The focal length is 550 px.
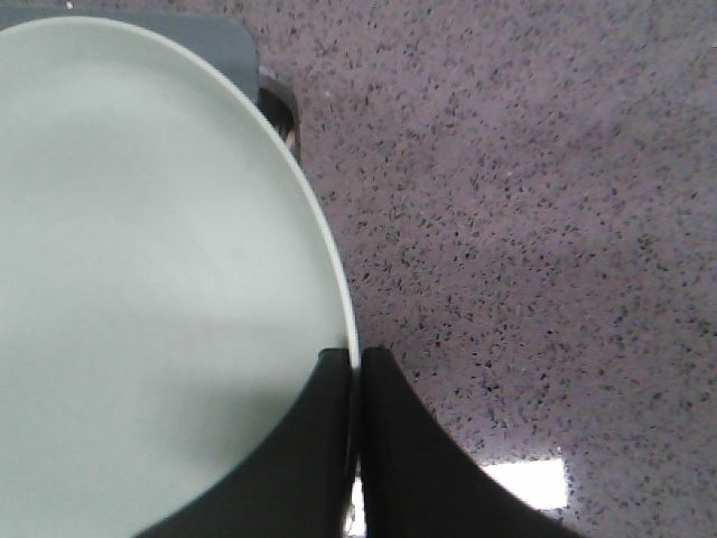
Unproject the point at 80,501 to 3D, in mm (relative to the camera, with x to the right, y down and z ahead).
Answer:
(-72, 64, 144)

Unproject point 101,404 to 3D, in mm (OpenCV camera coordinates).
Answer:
(-68, 40, 148)

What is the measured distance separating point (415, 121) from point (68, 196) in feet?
0.447

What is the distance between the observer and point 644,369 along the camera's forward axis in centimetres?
22.8

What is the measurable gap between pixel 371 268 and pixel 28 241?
0.115 m

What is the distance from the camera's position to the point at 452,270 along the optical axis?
22.2 cm

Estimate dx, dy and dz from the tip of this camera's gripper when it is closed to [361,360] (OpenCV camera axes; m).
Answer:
(0.000, -0.009, -0.011)

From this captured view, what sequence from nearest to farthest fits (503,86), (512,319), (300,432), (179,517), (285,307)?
(179,517), (300,432), (285,307), (512,319), (503,86)

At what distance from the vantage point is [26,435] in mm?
150

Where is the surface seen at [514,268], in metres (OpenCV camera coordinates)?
(0.064, 0.006, 0.227)

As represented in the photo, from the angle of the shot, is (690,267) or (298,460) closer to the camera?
(298,460)

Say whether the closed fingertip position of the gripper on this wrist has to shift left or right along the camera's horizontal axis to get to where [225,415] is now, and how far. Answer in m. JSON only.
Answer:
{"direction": "left", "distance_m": 0.034}

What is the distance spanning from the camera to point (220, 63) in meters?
0.218

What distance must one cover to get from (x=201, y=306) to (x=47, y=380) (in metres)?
0.049

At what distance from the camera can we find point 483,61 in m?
0.244

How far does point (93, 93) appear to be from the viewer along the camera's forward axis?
0.146m

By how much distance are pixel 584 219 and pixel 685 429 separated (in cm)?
9.3

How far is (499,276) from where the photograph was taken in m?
0.225

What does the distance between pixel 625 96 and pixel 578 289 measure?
9.4 centimetres

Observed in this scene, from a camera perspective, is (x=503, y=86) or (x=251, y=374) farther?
(x=503, y=86)

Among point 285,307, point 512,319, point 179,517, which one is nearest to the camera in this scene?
point 179,517

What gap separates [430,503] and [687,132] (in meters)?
0.251

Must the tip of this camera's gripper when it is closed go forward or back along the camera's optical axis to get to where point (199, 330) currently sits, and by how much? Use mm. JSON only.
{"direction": "forward", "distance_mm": 23}

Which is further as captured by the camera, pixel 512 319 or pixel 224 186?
pixel 512 319

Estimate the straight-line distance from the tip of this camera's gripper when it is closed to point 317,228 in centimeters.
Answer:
3.8

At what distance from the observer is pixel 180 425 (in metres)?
0.142

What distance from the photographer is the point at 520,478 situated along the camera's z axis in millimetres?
210
